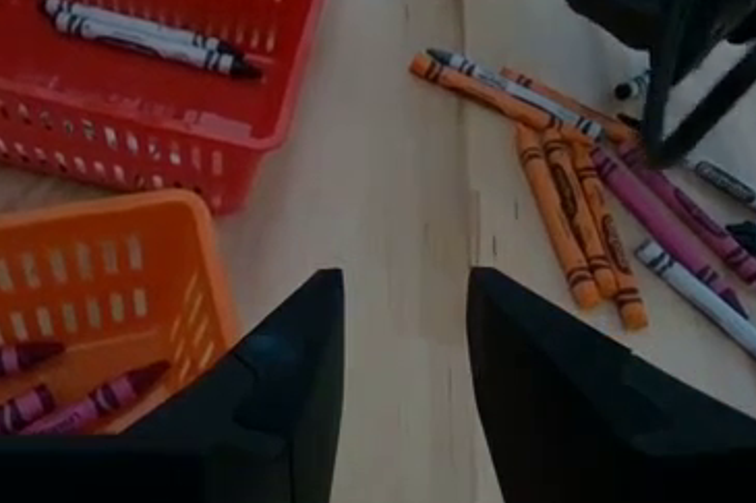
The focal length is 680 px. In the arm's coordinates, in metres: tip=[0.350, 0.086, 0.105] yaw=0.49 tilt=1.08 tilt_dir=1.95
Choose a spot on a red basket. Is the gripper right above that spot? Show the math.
Red basket: at (11, 94)
Going straight down, the gripper lands at: (294, 499)
Gap right in the picture ~ -0.099 m
Gap up in the picture ~ 0.095 m
Picture right, in the arm's axes = (cos(yaw), sin(yaw)) = (cos(0.49), sin(0.49)) = (0.882, 0.471)
Picture up, in the arm's axes = (-sin(yaw), cos(yaw)) = (-0.471, 0.882)
Move = gap right * picture right + gap up * picture up = -0.099 * (0.882, 0.471) + 0.095 * (-0.471, 0.882) = (-0.132, 0.037) m
Goal = tip + move = (0.350, 0.086) + (-0.132, 0.037) = (0.218, 0.123) m
Length of the move = sqrt((-0.132)**2 + 0.037**2) = 0.137 m
Lined up (within 0.02 m)? 0.137 >= 0.02, so no
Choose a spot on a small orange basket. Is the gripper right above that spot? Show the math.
Small orange basket: at (90, 274)
Going straight down, the gripper lands at: (294, 499)
Gap right in the picture ~ -0.066 m
Gap up in the picture ~ 0.048 m
Picture right, in the arm's axes = (cos(yaw), sin(yaw)) = (cos(0.49), sin(0.49)) = (0.882, 0.471)
Picture up, in the arm's axes = (-sin(yaw), cos(yaw)) = (-0.471, 0.882)
Move = gap right * picture right + gap up * picture up = -0.066 * (0.882, 0.471) + 0.048 * (-0.471, 0.882) = (-0.081, 0.011) m
Goal = tip + move = (0.350, 0.086) + (-0.081, 0.011) = (0.269, 0.097) m
Length of the move = sqrt((-0.081)**2 + 0.011**2) = 0.082 m
Lined up (within 0.02 m)? 0.082 >= 0.02, so no
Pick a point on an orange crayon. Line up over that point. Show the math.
Orange crayon: at (568, 251)
Going straight down, the gripper lands at: (294, 499)
Gap right in the picture ~ 0.103 m
Gap up in the picture ~ 0.096 m
Picture right, in the arm's axes = (cos(yaw), sin(yaw)) = (cos(0.49), sin(0.49)) = (0.882, 0.471)
Picture up, in the arm's axes = (-sin(yaw), cos(yaw)) = (-0.471, 0.882)
Move = gap right * picture right + gap up * picture up = 0.103 * (0.882, 0.471) + 0.096 * (-0.471, 0.882) = (0.046, 0.133) m
Goal = tip + move = (0.350, 0.086) + (0.046, 0.133) = (0.396, 0.219) m
Length of the move = sqrt(0.046**2 + 0.133**2) = 0.141 m
Lined up already (within 0.02 m)? 0.141 >= 0.02, so no
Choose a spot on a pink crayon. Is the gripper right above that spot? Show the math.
Pink crayon: at (632, 197)
Going straight down, the gripper lands at: (294, 499)
Gap right in the picture ~ 0.141 m
Gap up in the picture ~ 0.129 m
Picture right, in the arm's axes = (cos(yaw), sin(yaw)) = (cos(0.49), sin(0.49)) = (0.882, 0.471)
Picture up, in the arm's axes = (-sin(yaw), cos(yaw)) = (-0.471, 0.882)
Move = gap right * picture right + gap up * picture up = 0.141 * (0.882, 0.471) + 0.129 * (-0.471, 0.882) = (0.064, 0.180) m
Goal = tip + move = (0.350, 0.086) + (0.064, 0.180) = (0.414, 0.266) m
Length of the move = sqrt(0.064**2 + 0.180**2) = 0.191 m
Lined up (within 0.02 m)? 0.191 >= 0.02, so no
